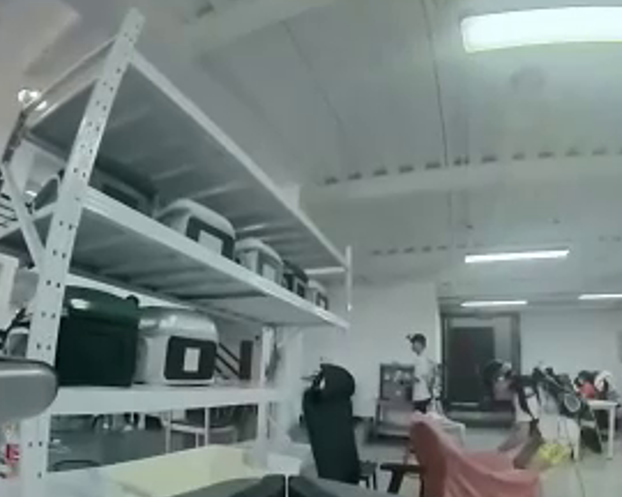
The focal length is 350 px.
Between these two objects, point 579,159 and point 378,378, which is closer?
point 579,159

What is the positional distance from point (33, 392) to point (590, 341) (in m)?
6.66

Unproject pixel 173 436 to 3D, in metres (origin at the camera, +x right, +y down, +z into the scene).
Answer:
(-0.918, 1.232, 2.000)

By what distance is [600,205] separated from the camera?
10.415ft

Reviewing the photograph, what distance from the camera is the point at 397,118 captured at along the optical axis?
249.2 centimetres

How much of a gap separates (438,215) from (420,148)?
124.2 centimetres

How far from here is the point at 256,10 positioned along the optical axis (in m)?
1.56

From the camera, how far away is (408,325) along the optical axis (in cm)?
545.1

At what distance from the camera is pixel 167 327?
1.02 metres

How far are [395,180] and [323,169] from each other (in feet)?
2.12

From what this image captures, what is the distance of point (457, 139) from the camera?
2.63 metres

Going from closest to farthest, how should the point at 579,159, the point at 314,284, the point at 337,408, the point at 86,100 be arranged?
the point at 86,100
the point at 337,408
the point at 314,284
the point at 579,159

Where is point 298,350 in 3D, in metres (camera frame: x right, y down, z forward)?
(-0.094, 0.769, 2.531)

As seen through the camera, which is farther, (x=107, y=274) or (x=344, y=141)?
(x=344, y=141)

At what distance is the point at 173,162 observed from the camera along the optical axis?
1283 millimetres

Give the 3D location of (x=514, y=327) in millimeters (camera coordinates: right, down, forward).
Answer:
(3421, 1234, 5267)

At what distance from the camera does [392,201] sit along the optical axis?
3.65 meters

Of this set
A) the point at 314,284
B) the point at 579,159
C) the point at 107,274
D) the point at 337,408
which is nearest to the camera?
the point at 107,274

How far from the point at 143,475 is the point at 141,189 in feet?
2.62

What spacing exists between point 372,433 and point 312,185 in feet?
13.47

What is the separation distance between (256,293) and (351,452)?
0.94m

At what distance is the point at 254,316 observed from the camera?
82.37 inches

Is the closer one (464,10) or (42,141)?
(42,141)
